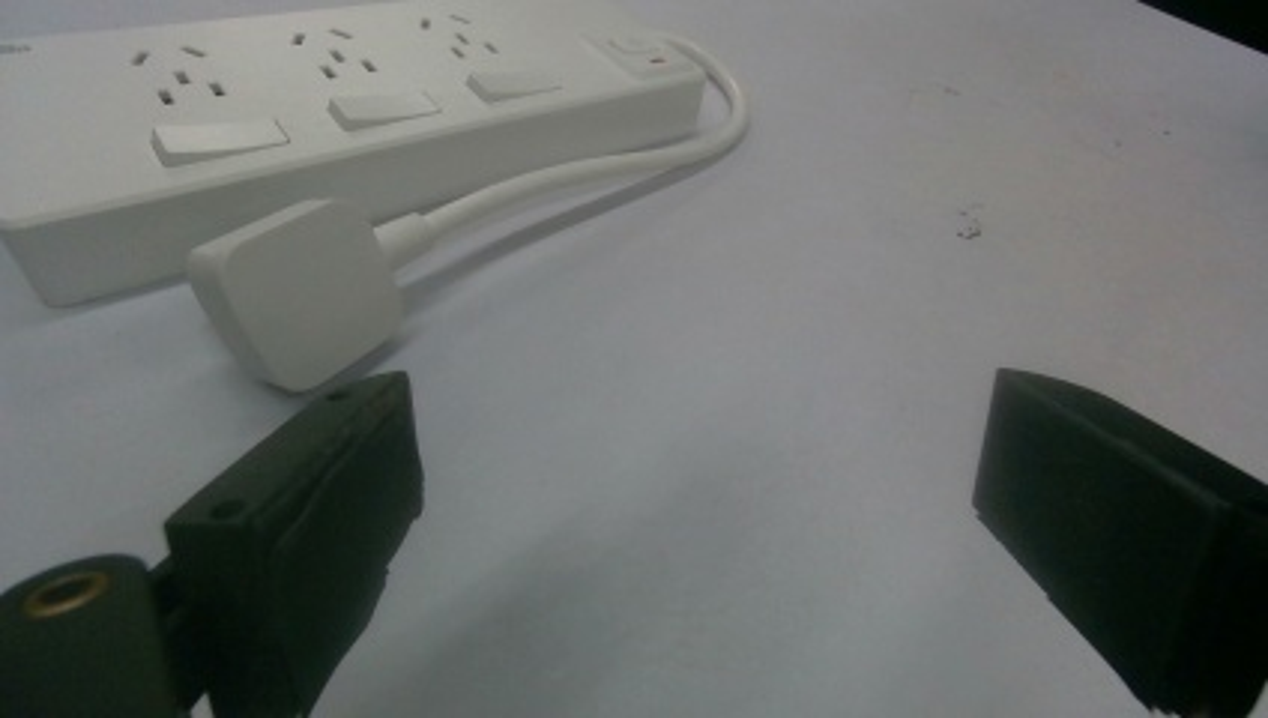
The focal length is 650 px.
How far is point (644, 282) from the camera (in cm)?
19.9
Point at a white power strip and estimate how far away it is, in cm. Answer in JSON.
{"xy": [381, 106], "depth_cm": 19.0}
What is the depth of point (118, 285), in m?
0.161
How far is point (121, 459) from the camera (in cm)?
13.5
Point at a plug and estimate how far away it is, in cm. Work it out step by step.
Pixel: (291, 282)
Opposite edges: (220, 333), (385, 256)
Span in the image = sqrt((385 - 220)^2 + (333 - 256)^2) = 182 px
Physical span: about 3.9 cm
Depth = focal length * physical span / span in the image = 650 * 3.9 / 182 = 13.9 cm
